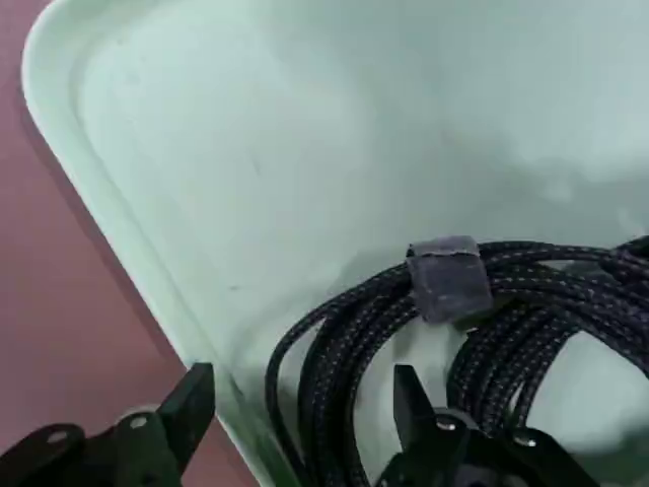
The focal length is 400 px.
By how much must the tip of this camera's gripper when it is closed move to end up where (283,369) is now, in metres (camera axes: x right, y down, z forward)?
(-0.010, 0.001, 0.012)

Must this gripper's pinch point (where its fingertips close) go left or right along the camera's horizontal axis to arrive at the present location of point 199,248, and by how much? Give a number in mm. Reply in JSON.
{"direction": "left", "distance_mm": 44}

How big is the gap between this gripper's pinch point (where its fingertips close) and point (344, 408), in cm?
2.2

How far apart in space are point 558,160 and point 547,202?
17 mm

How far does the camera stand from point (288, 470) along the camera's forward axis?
17.3 cm

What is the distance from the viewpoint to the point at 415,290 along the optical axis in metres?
0.143

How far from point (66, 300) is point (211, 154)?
3.42 inches

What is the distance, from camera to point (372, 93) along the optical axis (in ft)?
0.507

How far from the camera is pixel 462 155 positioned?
0.519 feet

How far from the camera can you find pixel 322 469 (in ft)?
0.518

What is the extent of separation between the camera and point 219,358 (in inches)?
6.57

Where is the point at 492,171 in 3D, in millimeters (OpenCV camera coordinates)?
(67, -31, 159)

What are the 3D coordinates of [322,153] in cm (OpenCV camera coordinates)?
(-0.1, -3.8, 15.7)

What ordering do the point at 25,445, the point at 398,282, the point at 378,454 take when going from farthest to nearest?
the point at 378,454
the point at 398,282
the point at 25,445

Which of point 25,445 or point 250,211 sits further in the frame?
point 250,211

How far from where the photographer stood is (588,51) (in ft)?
0.504

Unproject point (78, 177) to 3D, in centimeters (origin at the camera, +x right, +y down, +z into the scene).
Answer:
(-9.6, -2.8, 15.2)

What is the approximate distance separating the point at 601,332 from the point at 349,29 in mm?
149

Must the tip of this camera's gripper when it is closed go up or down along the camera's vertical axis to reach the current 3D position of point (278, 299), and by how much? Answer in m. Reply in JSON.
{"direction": "up", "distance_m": 0.029}

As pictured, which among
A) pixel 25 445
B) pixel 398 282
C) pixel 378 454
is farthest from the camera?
pixel 378 454

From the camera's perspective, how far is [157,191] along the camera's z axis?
0.158 m

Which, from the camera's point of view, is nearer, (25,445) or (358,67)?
(25,445)

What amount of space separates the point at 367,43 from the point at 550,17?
0.236 ft

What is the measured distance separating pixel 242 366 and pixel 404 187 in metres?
0.101

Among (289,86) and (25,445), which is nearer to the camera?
(25,445)

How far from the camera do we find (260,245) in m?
0.162

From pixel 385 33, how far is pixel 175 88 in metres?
0.085
